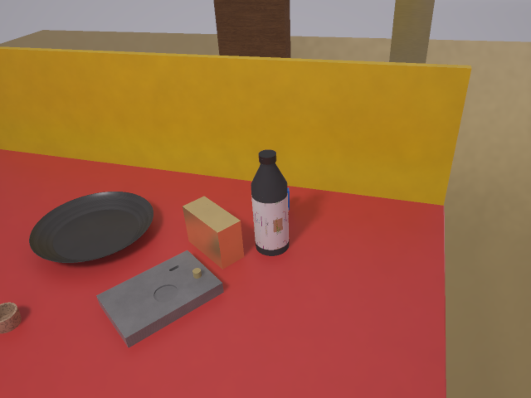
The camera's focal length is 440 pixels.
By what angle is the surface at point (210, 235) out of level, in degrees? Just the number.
90
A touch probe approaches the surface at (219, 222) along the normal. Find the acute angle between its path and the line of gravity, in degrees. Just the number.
0
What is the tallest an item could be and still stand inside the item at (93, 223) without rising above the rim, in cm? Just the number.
2.4
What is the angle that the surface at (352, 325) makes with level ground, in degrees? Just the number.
0
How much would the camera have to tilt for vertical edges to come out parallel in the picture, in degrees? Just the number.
33
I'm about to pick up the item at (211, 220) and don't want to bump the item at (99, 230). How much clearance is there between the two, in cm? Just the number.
7.7
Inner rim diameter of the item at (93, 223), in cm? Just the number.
23.5
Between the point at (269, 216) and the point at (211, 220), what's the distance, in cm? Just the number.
10.2
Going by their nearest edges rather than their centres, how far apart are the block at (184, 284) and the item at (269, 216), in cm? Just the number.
10.8
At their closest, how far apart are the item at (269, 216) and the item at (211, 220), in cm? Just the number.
2.9
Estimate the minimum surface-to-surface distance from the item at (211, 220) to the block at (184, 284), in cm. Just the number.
2.8
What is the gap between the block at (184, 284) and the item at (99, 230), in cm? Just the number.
7.4
